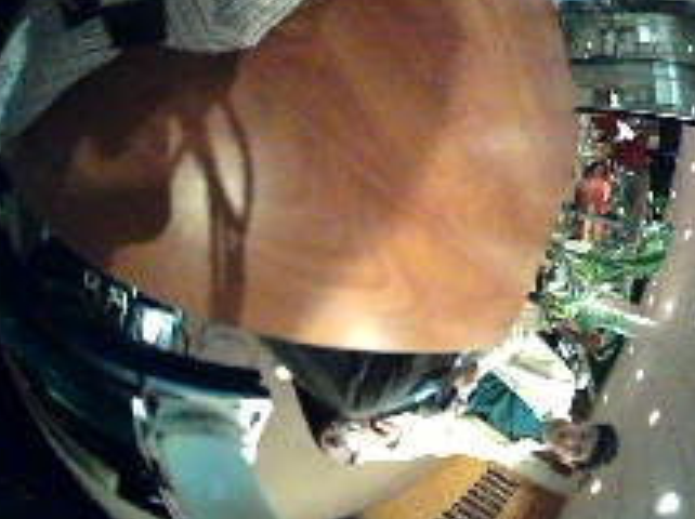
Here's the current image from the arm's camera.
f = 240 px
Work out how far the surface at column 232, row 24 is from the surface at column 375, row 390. Around 72 centimetres.
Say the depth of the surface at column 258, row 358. Around 109 centimetres.
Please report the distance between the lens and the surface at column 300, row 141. Around 12 centimetres.
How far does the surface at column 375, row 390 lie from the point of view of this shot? Around 63 centimetres.
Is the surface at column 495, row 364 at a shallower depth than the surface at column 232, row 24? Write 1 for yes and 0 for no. 0
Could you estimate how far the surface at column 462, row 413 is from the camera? Around 77 centimetres.
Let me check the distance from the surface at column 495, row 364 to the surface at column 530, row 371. Around 14 centimetres.
